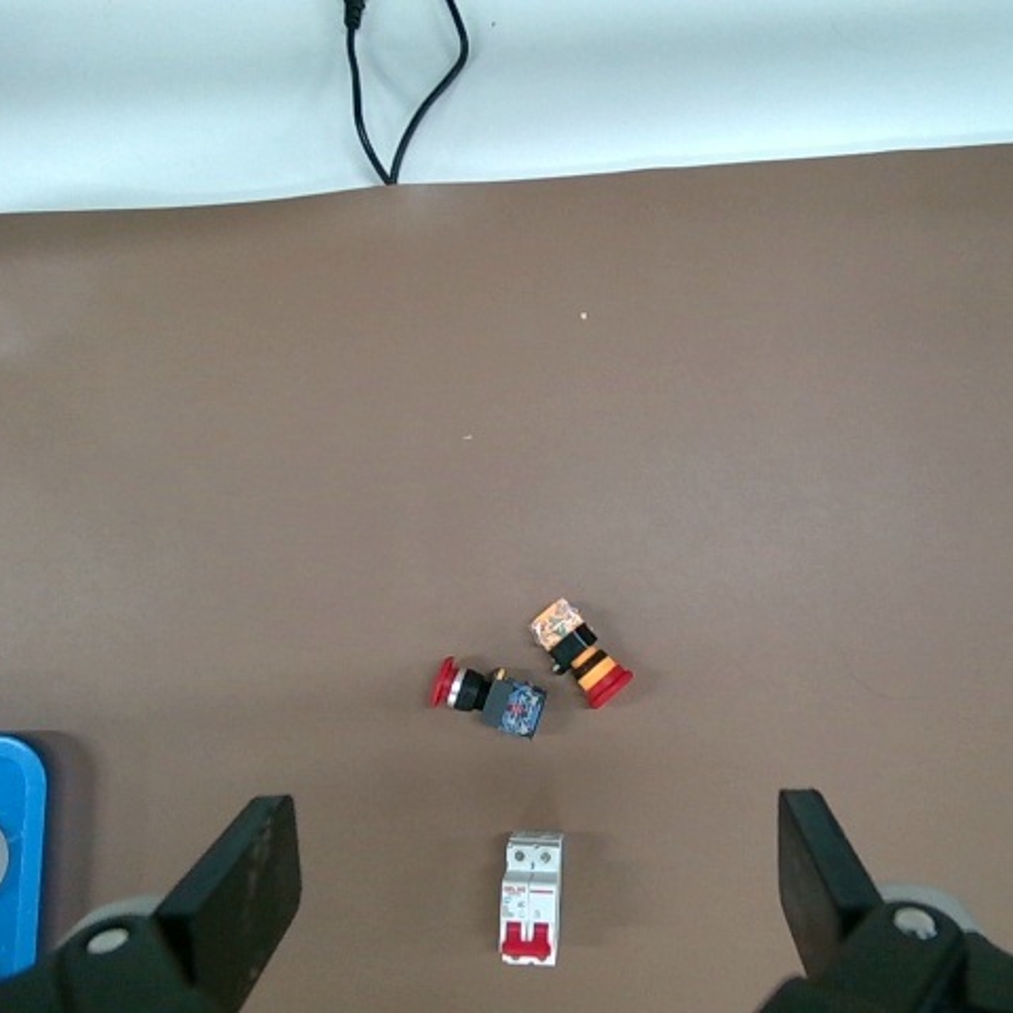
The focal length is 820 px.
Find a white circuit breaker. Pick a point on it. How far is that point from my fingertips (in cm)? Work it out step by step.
Where the fingertips would meet: pixel (537, 806), depth ≈ 16.4 cm
White circuit breaker: pixel (528, 927), depth ≈ 51.7 cm
Forward = object depth − fingertip depth = 51.7 − 16.4 = 35.3 cm
Right of the fingertips ≈ -2.9 cm
Down from the fingertips ≈ 20.6 cm
Total distance = √(forward² + right² + down²) = √(35.3² + (-2.9)² + 20.6²) = 41.0 cm
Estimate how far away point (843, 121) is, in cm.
63.8
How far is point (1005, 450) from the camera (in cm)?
60.9
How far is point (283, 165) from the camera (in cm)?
64.6
